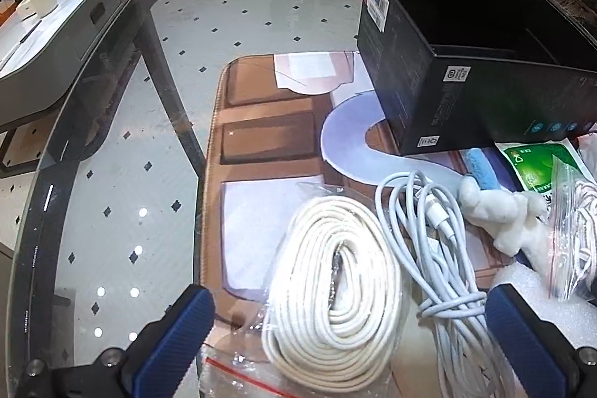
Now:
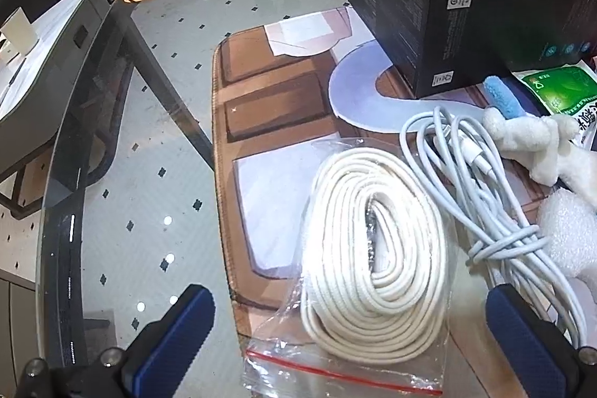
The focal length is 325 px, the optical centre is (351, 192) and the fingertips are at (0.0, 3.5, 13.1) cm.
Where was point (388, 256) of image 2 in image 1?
[346, 297]
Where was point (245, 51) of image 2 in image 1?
[251, 77]
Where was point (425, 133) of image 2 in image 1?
[400, 192]
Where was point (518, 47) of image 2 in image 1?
[505, 120]
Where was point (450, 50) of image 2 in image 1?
[439, 117]
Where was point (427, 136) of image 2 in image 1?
[401, 195]
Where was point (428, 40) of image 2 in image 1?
[421, 106]
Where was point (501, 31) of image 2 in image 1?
[491, 105]
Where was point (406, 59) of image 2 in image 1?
[398, 117]
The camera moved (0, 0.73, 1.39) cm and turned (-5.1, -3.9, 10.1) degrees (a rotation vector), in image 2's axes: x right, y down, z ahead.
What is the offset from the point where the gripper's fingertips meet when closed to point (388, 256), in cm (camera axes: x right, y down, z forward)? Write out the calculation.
In image 1: (346, 297)
Lens distortion: small
Corrected for the turn = (346, 297) rotated by (5.1, 3.9, -10.1) degrees = (384, 264)
Shift in y = 264 - 256 = 8 px, too small to triangulate
Estimated depth: about 12.3 cm
Right of the camera = (x - centre x) * depth / focal length = (388 - 351) * 12.3 / 325 = 1.4 cm
Down from the camera = (y - centre y) * depth / focal length = (256 - 192) * 12.3 / 325 = 2.4 cm
From the fingertips = (right, down, depth) - fingertips = (1.4, 2.4, 12.3) - (0.0, 3.5, 13.1) = (1.4, -1.1, -0.8) cm
Between the fingers? maybe
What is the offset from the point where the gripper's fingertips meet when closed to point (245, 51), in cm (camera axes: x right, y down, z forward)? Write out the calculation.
In image 1: (251, 77)
Lens distortion: too large to triangulate
Estimated depth: about 20.2 cm
Right of the camera: about -7.4 cm
Down from the camera: about -9.8 cm
From the fingertips = (right, down, depth) - fingertips = (-7.4, -9.8, 20.2) - (0.0, 3.5, 13.1) = (-7.4, -13.3, 7.1) cm
Between the fingers? no
